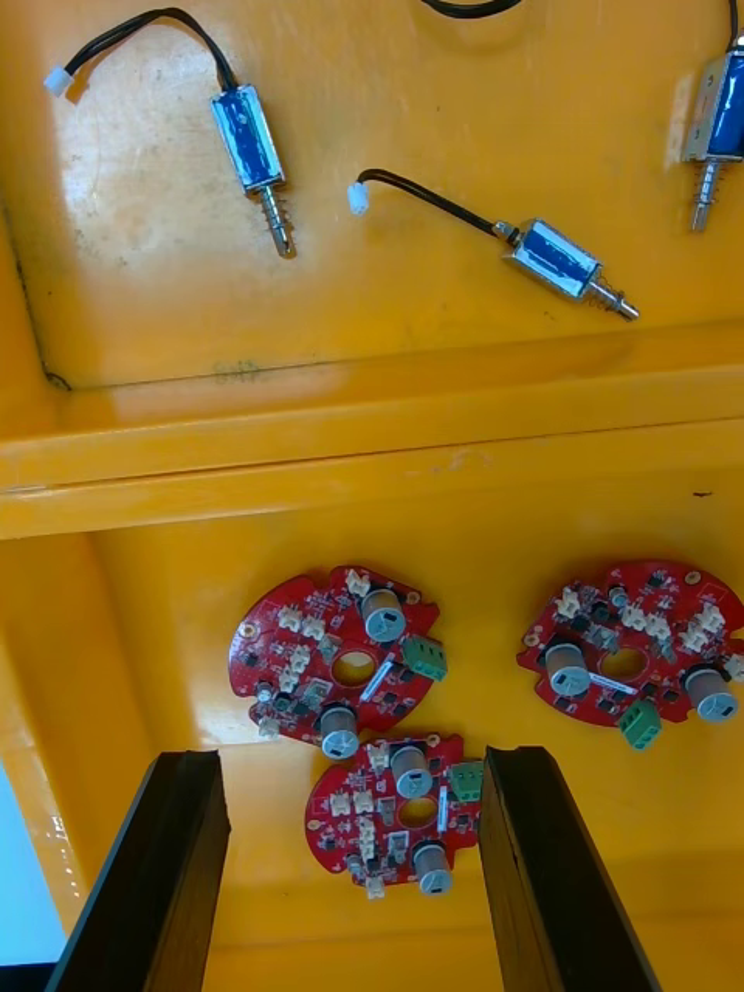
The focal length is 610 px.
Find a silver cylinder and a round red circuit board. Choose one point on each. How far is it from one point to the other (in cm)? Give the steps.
Silver cylinder: at (411, 772), depth ≈ 26.6 cm
Round red circuit board: at (347, 808), depth ≈ 28.0 cm
Gap in the image plane ≈ 3.7 cm
Depth gap = 28.0 − 26.6 = 1.4 cm
Straight-line distance = √(gap in the image plane² + depth gap²) = √(3.7² + 1.4²) = 4.0 cm
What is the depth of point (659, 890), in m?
0.315
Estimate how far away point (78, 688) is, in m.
0.237
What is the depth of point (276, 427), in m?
0.175
